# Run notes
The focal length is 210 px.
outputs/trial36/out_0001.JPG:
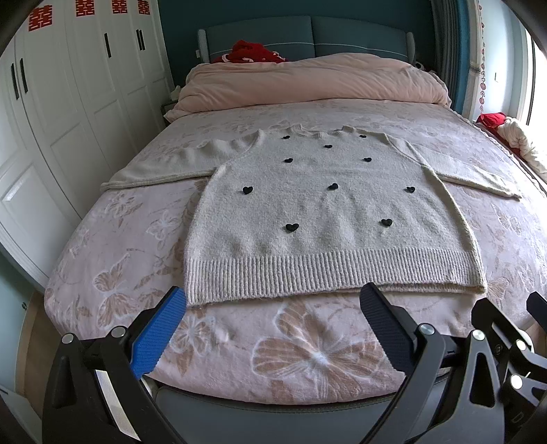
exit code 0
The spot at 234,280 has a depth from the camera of 11.0 in.
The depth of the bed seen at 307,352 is 8.2 in.
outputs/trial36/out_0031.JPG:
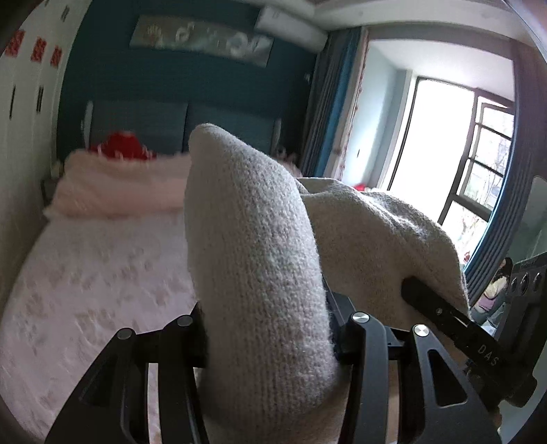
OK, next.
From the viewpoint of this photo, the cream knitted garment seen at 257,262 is 2.9 in away.
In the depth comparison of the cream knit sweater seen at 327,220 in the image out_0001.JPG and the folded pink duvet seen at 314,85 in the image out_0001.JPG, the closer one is the cream knit sweater.
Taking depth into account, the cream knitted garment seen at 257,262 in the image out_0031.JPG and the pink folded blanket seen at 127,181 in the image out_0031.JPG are 45.0 in apart.
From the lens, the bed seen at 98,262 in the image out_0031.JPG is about 22.6 in away.
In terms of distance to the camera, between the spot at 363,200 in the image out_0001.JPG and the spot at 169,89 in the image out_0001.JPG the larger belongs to the spot at 169,89 in the image out_0001.JPG.
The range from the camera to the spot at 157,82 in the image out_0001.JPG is 64.1 in.
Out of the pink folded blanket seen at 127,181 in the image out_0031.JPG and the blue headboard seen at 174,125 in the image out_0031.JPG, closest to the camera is the pink folded blanket.
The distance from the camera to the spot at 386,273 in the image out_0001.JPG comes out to 10.3 in.
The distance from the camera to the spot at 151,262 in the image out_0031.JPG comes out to 27.1 in.
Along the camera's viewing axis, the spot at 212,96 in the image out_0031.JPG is 62.8 in out.
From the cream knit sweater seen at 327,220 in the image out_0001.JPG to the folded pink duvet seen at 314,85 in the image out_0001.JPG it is 36.8 in.
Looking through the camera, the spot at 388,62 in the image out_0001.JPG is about 40.6 in away.
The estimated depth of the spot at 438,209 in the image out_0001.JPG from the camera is 13.1 in.
